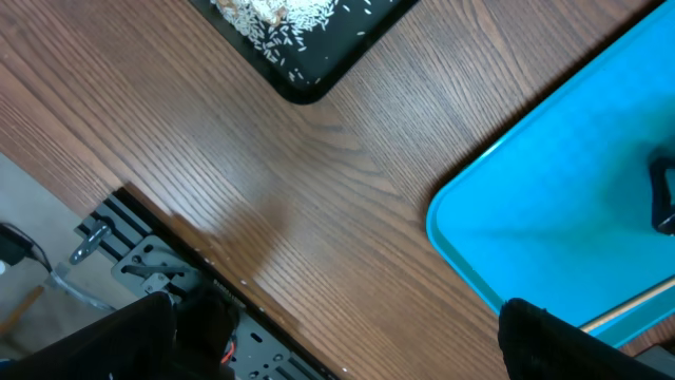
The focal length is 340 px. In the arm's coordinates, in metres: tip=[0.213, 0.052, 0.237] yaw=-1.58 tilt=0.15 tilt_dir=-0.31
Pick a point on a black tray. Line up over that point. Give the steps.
Black tray: at (335, 45)
Where the gripper would land: (327, 145)
Offset right in the image: about 0.007 m
Offset up in the image: about 0.090 m
Image right, in the arm's axes = (cos(yaw), sin(yaw)) = (cos(-1.58), sin(-1.58)) = (-0.009, -1.000)
Image up, in the arm's axes = (-sin(yaw), cos(yaw)) = (1.000, -0.009)
Move = offset right * image right + offset up * image up = 0.007 * (-0.009, -1.000) + 0.090 * (1.000, -0.009) = (0.090, -0.008) m
Target = tip + move = (0.213, 0.052) + (0.090, -0.008) = (0.303, 0.044) m
Distance to move = sqrt(0.090^2 + (-0.008)^2) = 0.090 m
Lined up before the move (within 0.02 m)? 0.090 >= 0.02, so no
